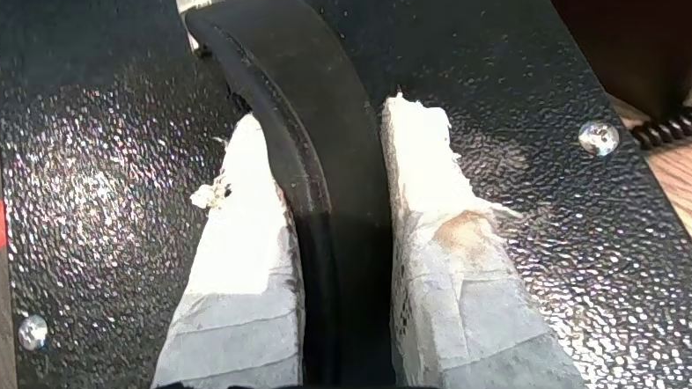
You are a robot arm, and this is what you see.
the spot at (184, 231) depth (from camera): 14.3 centimetres
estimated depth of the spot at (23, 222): 14.8 centimetres
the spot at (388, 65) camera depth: 15.2 centimetres
